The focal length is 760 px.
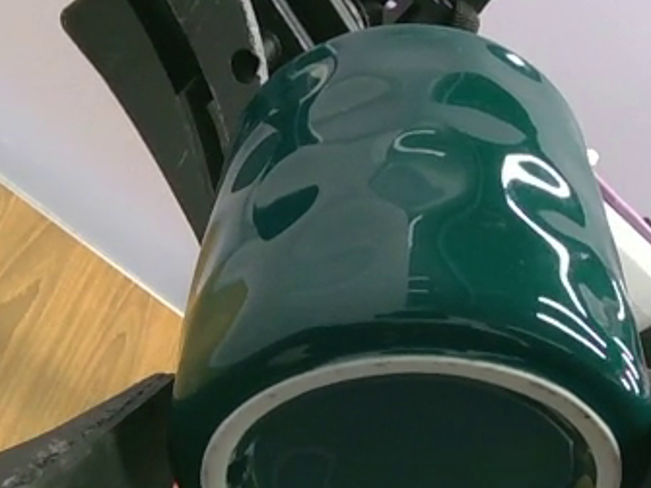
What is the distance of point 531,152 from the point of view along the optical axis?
12.9cm

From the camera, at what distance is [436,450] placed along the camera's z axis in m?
0.116

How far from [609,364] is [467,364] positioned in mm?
21

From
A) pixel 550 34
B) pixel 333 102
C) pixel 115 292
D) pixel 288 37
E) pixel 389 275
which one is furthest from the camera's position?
pixel 115 292

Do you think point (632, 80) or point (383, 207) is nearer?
point (383, 207)

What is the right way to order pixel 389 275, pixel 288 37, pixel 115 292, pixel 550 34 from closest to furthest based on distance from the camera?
pixel 389 275
pixel 288 37
pixel 550 34
pixel 115 292

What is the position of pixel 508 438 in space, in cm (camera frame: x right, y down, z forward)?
(2.8, 3.0, 11.3)

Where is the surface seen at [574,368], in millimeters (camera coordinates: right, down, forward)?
(34, 17, 100)

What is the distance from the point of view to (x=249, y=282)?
0.376 ft

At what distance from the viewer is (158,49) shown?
23.2 centimetres

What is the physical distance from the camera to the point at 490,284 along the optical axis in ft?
0.336

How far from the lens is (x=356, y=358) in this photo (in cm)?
10.0

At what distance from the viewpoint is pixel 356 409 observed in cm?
11.2

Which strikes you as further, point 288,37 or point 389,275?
point 288,37

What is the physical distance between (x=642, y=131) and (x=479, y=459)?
73.3 cm

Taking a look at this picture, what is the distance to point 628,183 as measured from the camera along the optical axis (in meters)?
0.798

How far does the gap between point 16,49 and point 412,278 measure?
2.551 ft

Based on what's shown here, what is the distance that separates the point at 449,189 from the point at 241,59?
0.388 feet

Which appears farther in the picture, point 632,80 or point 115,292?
point 115,292

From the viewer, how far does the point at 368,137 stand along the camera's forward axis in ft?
0.424

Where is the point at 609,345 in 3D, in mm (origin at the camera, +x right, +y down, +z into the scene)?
(41, 14, 105)

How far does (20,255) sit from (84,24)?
22.47 inches
